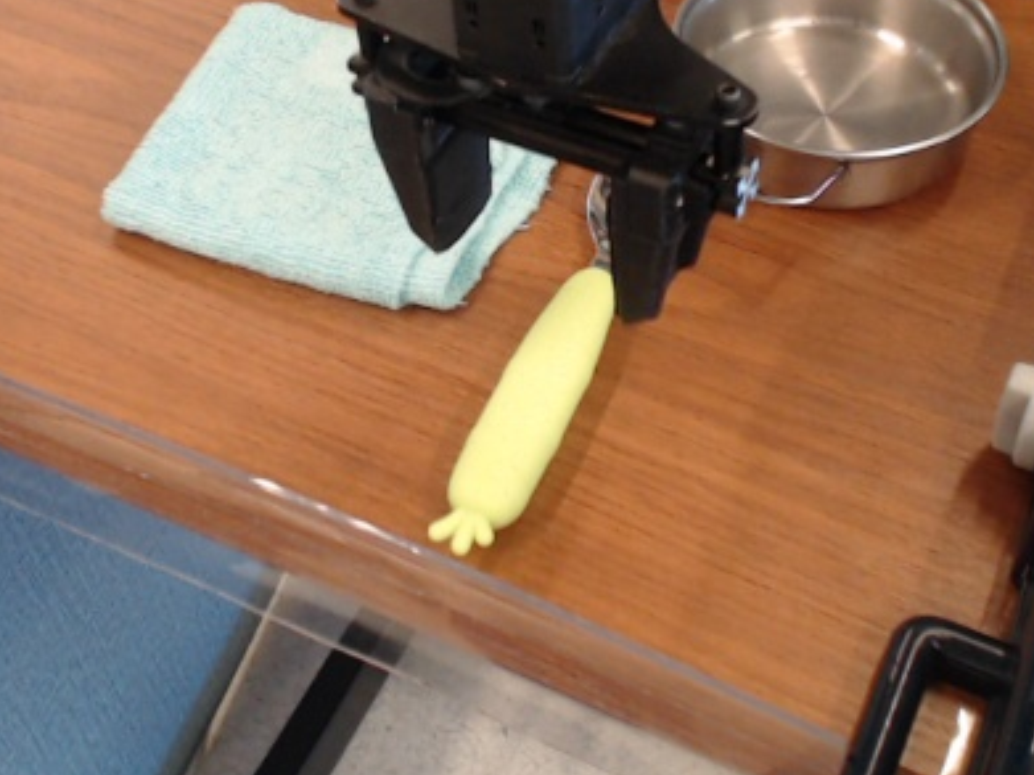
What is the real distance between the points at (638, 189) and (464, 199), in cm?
7.1
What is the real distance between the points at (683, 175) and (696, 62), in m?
0.024
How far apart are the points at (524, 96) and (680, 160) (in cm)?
3.6
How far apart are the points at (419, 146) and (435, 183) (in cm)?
1.5
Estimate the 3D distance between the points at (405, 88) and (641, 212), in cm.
6.2
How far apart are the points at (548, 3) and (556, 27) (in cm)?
0.6
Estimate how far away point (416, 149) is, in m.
0.371
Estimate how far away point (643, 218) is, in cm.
34.5
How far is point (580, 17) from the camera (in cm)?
32.8
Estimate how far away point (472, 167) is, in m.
0.398
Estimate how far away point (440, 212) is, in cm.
39.0
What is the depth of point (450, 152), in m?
0.385
